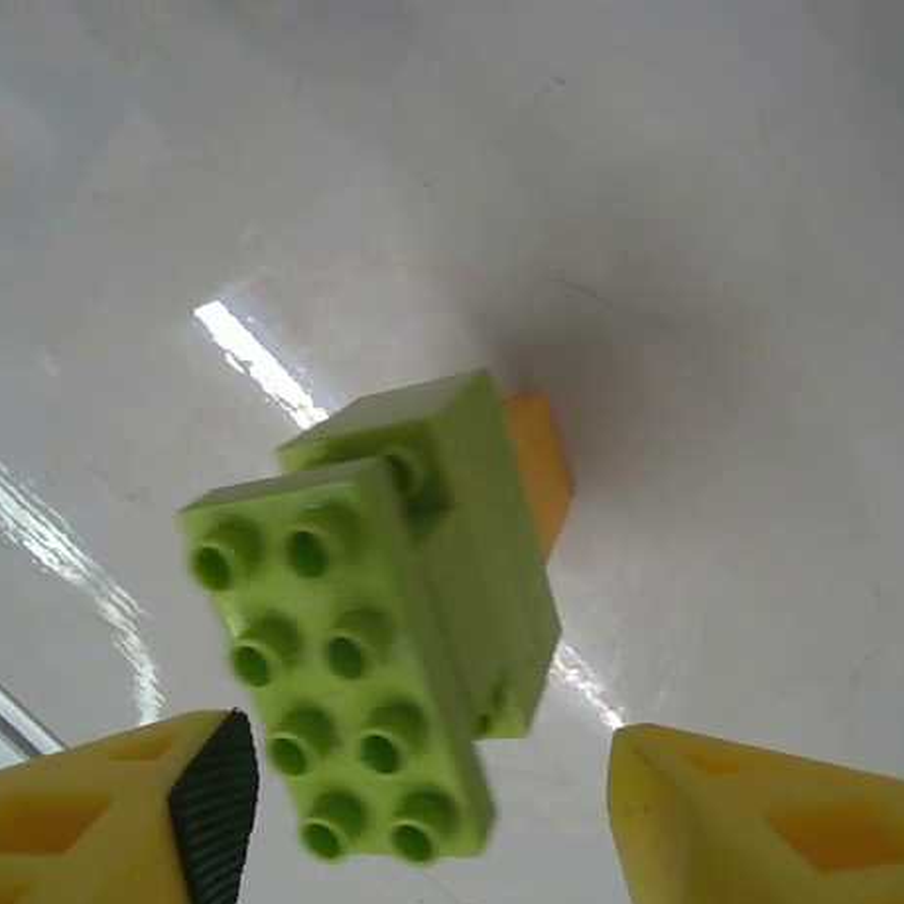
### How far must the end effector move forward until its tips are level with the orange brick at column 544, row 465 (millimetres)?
Roughly 102 millimetres ahead of the tips.

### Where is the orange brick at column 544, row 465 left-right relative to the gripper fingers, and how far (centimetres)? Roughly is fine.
Just about 2 centimetres to the right.

